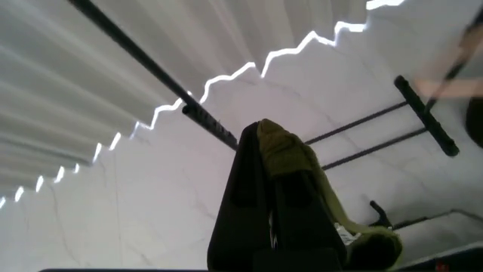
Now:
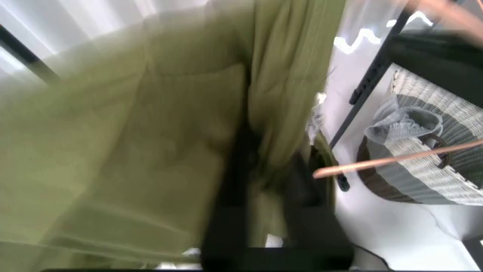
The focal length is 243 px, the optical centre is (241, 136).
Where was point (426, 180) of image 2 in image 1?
out of view
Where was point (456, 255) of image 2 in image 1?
out of view
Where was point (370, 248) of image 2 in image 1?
out of view
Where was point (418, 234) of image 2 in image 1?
out of view
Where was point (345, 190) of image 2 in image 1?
[452, 156]
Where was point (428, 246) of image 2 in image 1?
out of view
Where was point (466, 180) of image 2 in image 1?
out of view
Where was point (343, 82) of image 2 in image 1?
[438, 28]
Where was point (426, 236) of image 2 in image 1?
out of view
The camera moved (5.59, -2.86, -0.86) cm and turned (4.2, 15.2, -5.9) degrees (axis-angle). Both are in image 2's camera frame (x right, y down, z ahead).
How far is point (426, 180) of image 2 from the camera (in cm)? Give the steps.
Same point in image 1: out of view, so can't triangulate
Depth by eye: about 81.1 cm
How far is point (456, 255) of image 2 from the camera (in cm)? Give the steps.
Same point in image 1: out of view, so can't triangulate
Depth by eye: about 102.1 cm
